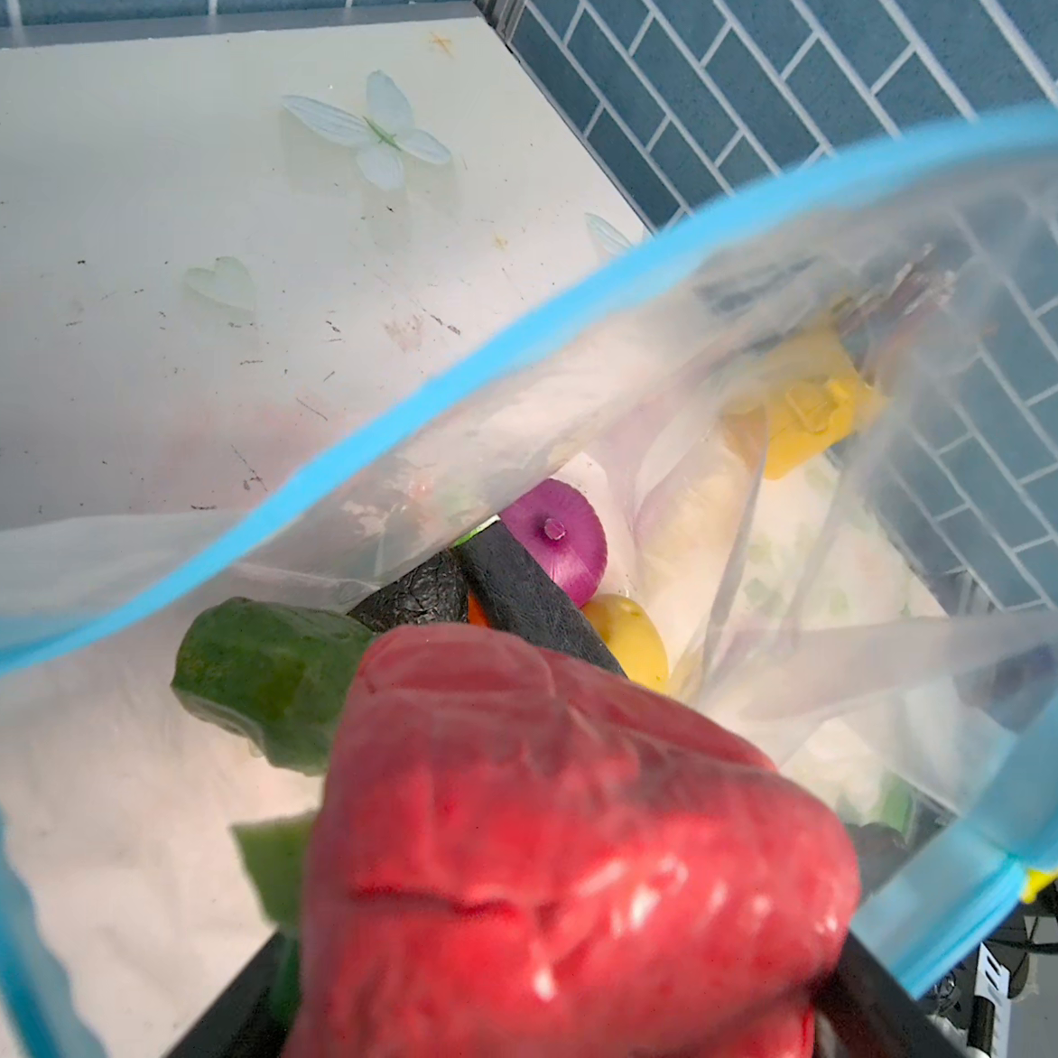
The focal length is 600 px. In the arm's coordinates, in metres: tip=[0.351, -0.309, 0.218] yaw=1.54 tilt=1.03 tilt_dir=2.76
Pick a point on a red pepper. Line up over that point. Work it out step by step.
Red pepper: pixel (555, 847)
Where the gripper would land: (548, 918)
Gap right in the image ≈ -0.019 m
Gap up in the image ≈ 0.007 m
Image right, in the arm's axes = (cos(yaw), sin(yaw)) = (cos(1.54), sin(1.54)) = (0.031, 1.000)
Image up, in the arm's axes = (-sin(yaw), cos(yaw)) = (-1.000, 0.031)
Move = gap right × image right + gap up × image up = -0.019 × (0.031, 1.000) + 0.007 × (-1.000, 0.031) = (-0.008, -0.019) m
New position = tip + move = (0.351, -0.309) + (-0.008, -0.019) = (0.343, -0.328) m
Length of the move = √((-0.008)² + (-0.019)²) = 0.021 m
Lined up before the move (within 0.02 m)? 0.021 ≥ 0.02, so no
